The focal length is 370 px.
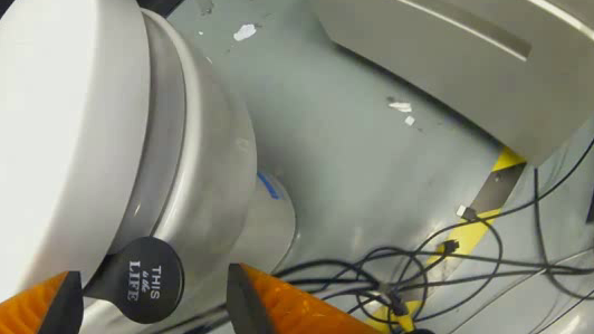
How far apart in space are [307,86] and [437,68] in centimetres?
27.0

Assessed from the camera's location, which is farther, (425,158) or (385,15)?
(425,158)

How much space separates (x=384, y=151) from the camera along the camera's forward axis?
54.1cm

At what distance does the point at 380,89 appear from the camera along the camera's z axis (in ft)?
1.864

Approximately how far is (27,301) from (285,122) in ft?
1.763

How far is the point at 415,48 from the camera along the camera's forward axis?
0.386m

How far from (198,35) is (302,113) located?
34.0 centimetres

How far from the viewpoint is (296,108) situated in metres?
0.607

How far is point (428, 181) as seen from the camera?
19.94 inches

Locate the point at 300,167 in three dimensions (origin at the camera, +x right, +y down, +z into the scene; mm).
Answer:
(7, 0, 576)

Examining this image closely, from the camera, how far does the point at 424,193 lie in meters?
0.504

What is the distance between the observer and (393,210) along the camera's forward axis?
511 millimetres

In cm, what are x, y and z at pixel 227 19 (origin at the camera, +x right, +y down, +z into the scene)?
(-13.1, -36.1, 72.0)

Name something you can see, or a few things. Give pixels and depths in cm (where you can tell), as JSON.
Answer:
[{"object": "bowl", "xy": [208, 153]}, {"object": "grey floor", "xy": [341, 108], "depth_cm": 58.3}]

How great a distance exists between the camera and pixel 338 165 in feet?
1.835

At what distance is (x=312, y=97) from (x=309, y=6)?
9.07 inches
